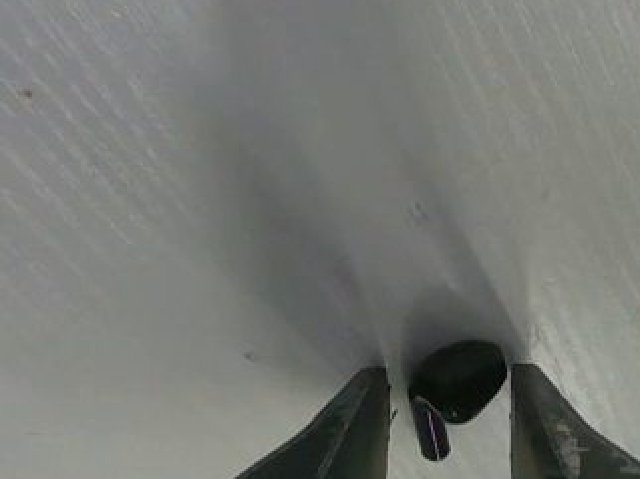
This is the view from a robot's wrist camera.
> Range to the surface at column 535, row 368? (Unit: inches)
Close to 5.1in.
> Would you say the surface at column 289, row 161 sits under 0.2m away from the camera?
yep
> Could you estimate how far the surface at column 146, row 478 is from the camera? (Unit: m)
Approximately 0.167m.
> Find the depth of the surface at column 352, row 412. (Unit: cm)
The depth is 11.2cm.
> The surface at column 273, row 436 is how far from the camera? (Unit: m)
About 0.158m.
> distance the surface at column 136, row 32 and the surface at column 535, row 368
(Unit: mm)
Straight line: 81mm.
